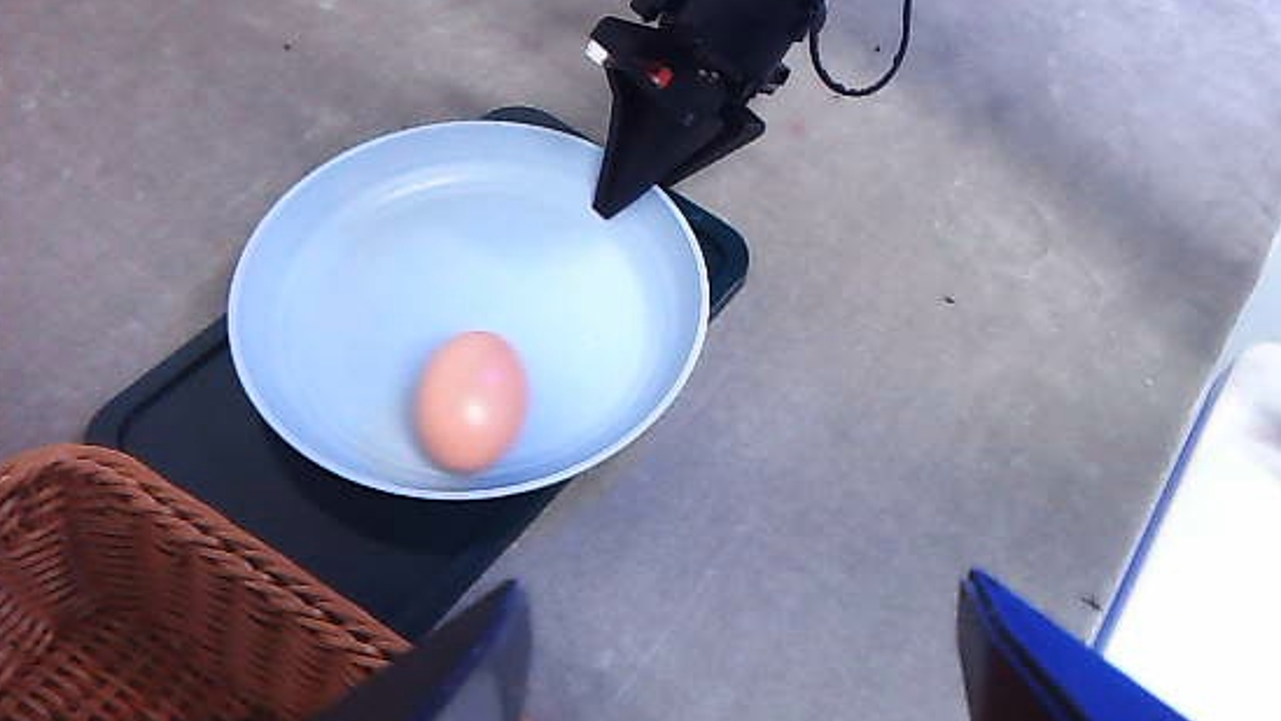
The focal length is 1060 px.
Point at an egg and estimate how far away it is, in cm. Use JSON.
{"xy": [474, 383], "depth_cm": 44.1}
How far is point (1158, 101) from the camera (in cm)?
66.0
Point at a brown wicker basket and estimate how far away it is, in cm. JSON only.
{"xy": [141, 617], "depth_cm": 38.5}
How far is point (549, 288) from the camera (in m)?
0.502
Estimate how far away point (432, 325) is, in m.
0.482
